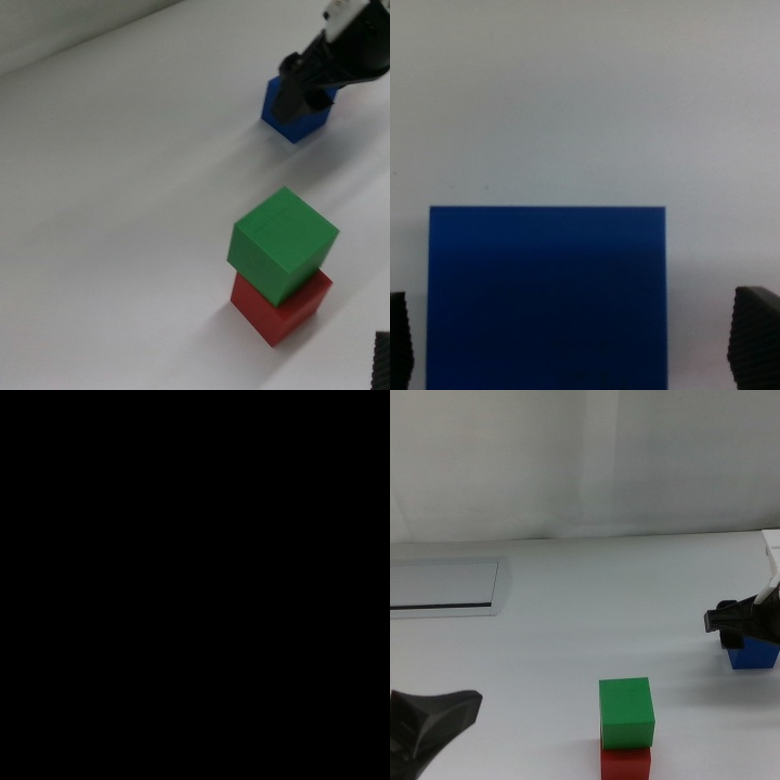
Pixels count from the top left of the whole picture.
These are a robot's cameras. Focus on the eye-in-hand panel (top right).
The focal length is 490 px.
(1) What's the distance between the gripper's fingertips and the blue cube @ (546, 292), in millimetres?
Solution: About 24 millimetres straight-line.
